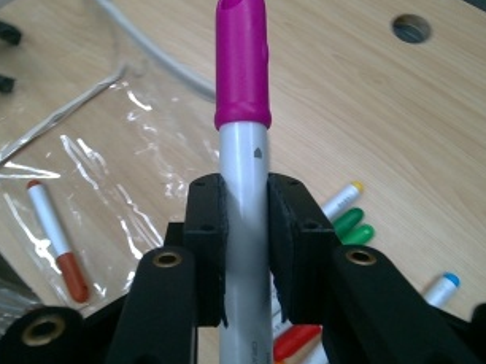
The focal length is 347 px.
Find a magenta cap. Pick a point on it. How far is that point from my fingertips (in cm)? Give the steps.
Where the fingertips would meet: at (243, 198), depth ≈ 11.2 cm
Magenta cap: at (243, 59), depth ≈ 11.5 cm
Ahead = object depth − fingertip depth = 11.5 − 11.2 = 0.3 cm
Right of the fingertips ≈ 0.1 cm
Down from the fingertips ≈ -4.6 cm
Distance = √(ahead² + right² + down²) = √(0.3² + 0.1² + (-4.6)²) = 4.6 cm
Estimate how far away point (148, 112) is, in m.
0.392
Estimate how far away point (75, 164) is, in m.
0.369
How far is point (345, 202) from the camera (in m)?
0.334
